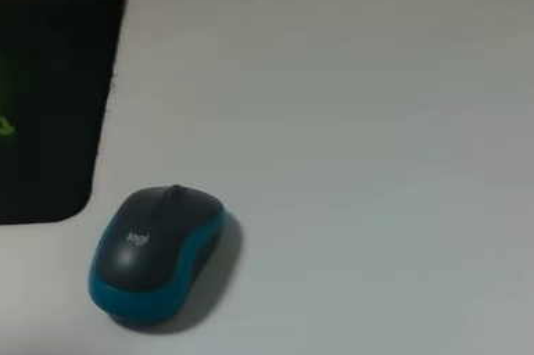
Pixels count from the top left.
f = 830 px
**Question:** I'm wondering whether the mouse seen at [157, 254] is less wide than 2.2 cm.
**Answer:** no

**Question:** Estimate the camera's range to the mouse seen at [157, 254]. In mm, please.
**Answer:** Estimated at 430 mm.

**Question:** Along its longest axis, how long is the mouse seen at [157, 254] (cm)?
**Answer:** Around 8.2 cm, longest side.

